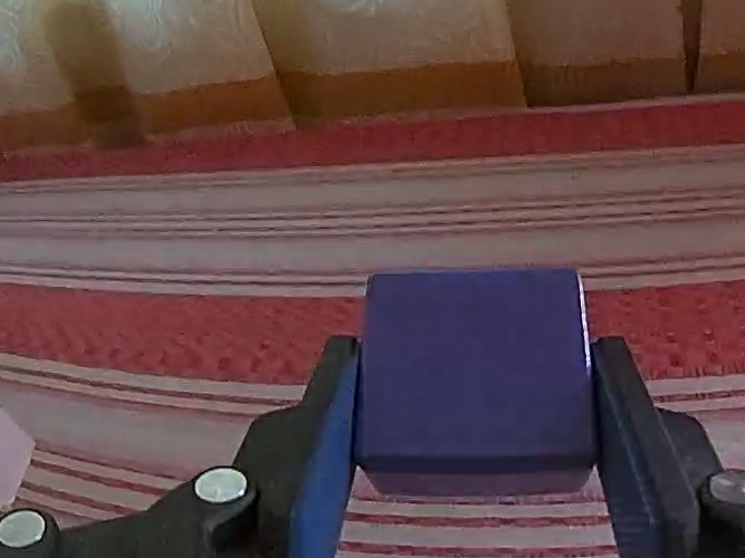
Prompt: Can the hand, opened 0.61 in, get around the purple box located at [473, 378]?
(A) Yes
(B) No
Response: (B) No

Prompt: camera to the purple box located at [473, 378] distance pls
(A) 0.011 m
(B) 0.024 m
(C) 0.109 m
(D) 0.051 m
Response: (C) 0.109 m

